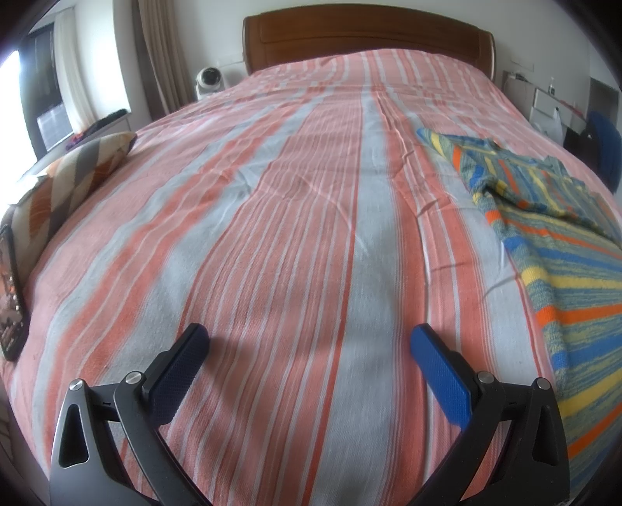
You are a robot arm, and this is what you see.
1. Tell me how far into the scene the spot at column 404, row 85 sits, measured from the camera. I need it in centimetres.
69.6 centimetres
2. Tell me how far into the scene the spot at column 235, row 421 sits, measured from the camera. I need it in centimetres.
7.3 centimetres
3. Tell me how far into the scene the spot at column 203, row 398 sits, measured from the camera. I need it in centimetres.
8.0 centimetres
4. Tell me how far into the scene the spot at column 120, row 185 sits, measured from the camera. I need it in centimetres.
24.4 centimetres
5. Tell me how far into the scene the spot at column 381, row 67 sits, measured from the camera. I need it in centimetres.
91.2 centimetres
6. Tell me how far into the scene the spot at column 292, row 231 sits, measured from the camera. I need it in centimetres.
14.4 centimetres
